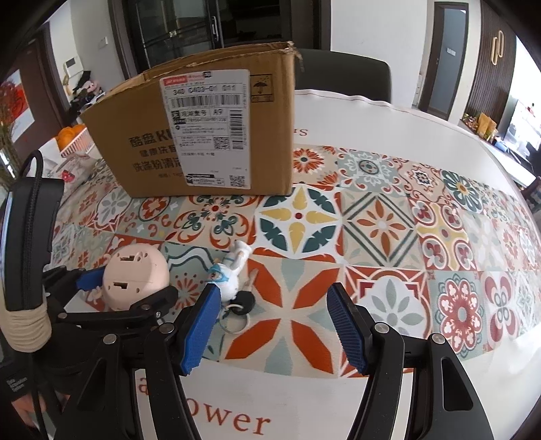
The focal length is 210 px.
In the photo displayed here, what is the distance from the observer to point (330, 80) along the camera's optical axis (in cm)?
54.3

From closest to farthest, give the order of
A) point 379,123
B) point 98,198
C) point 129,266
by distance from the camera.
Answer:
point 129,266
point 98,198
point 379,123

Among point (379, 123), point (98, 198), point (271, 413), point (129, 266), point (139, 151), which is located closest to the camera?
point (271, 413)

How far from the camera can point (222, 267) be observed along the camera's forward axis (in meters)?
0.156

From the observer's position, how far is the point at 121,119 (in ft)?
0.466

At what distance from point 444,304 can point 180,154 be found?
0.991 feet

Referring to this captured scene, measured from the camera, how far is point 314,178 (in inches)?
9.73

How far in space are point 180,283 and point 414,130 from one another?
1.669 feet

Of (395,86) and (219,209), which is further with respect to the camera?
(395,86)

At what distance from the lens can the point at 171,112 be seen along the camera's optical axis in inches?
5.66

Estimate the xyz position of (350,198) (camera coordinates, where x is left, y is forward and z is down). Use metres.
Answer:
(-0.088, 0.225, -0.040)

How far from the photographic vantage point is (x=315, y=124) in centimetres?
33.2

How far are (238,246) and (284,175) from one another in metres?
0.085

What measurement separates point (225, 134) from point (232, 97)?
0.118 ft

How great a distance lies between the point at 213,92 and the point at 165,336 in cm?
16.3

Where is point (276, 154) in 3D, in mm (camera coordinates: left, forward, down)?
(-3, 181, -71)

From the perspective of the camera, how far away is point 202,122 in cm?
15.4

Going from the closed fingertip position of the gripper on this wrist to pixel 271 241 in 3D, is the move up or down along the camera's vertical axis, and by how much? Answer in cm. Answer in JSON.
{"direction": "up", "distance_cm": 2.8}

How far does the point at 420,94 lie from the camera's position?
2152 mm

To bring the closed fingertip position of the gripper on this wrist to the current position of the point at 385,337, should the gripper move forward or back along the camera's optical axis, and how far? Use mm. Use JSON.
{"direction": "back", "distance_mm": 62}

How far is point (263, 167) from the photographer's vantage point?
194 millimetres

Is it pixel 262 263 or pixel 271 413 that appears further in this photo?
pixel 262 263

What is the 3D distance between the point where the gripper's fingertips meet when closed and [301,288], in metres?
0.047

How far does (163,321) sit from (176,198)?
0.498ft

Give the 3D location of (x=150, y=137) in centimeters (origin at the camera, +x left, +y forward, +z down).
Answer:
(12.1, 16.4, -9.4)

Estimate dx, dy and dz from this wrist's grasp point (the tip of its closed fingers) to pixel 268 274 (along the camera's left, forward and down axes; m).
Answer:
(0.005, 0.050, -0.001)

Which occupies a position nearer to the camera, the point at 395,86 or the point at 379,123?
the point at 379,123
